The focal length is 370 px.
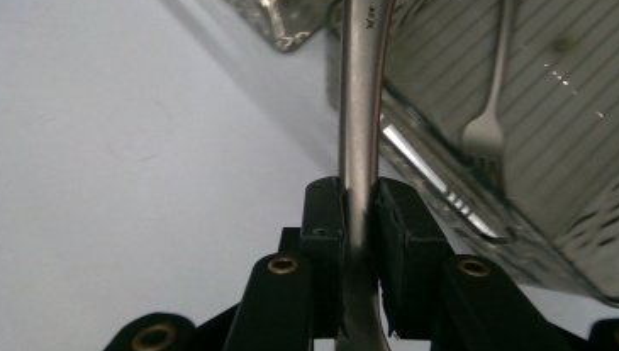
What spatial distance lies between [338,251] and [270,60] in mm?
176

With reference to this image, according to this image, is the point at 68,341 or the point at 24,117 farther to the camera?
the point at 24,117

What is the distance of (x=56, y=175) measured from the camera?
215mm

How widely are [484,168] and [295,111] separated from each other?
0.112m

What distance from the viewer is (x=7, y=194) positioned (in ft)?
0.702

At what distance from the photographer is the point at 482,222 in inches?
6.09

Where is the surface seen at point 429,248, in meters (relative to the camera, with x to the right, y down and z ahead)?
(0.023, 0.014, 0.068)

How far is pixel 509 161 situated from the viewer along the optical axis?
204 millimetres

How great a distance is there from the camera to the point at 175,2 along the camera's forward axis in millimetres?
233

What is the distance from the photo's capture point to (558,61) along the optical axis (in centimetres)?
21.5

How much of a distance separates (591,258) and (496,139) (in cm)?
7.6

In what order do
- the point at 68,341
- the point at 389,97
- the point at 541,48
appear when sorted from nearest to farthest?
1. the point at 389,97
2. the point at 68,341
3. the point at 541,48

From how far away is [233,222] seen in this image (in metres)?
0.204

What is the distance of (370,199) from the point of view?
8.5 centimetres

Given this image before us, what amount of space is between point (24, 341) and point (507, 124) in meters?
0.290

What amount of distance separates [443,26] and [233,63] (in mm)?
129

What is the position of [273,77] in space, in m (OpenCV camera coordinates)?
(-0.021, -0.058, 0.220)

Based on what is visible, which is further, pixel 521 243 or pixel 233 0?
pixel 233 0

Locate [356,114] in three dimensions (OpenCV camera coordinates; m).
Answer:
(0.011, -0.014, 0.082)

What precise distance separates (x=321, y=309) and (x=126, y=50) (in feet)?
0.720

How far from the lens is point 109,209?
8.23 inches

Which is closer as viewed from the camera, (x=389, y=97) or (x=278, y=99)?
(x=389, y=97)

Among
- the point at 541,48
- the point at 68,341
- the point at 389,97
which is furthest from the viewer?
the point at 541,48
